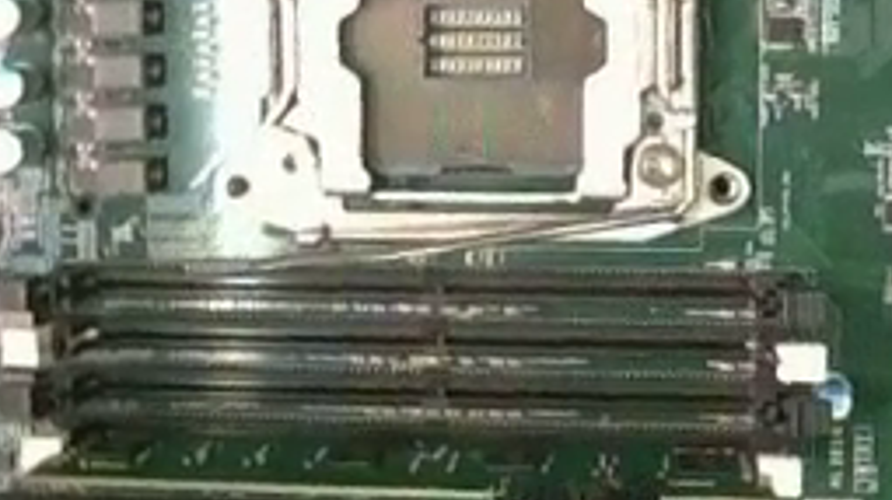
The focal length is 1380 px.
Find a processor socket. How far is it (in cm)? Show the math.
Position in the image: (459, 22)
Endpoints: (225, 41), (694, 41)
Size in the image = 694 − 225 = 469 px
True size ≈ 9.1 cm
Distance from the camera = focal length × true size ÷ size in the image = 1380 × 9.1 ÷ 469 = 26.8 cm
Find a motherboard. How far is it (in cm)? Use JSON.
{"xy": [376, 68], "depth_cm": 26.6}
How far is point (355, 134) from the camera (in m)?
0.26
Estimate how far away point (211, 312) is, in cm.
27.4
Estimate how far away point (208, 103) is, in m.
0.27
